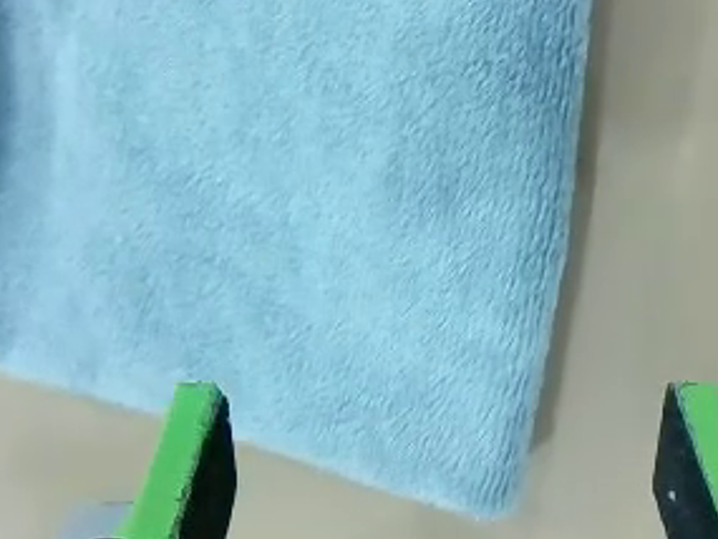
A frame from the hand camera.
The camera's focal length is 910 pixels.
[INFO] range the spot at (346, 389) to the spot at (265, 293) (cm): 3.3
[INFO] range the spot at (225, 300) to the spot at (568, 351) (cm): 9.1
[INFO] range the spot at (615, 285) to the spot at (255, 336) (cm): 9.6
